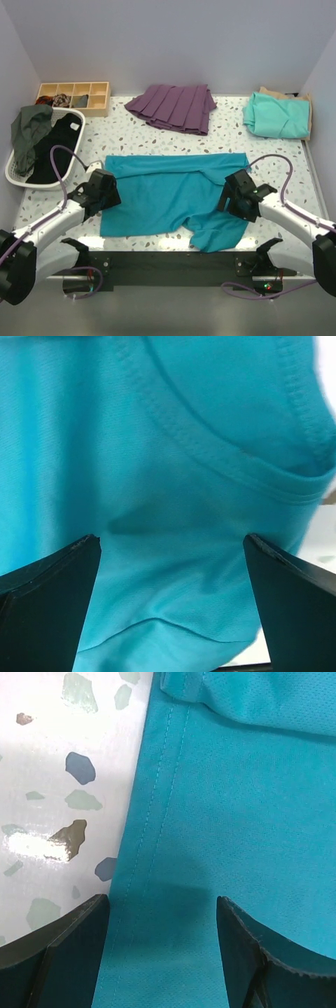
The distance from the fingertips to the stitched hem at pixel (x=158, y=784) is 59 millimeters.
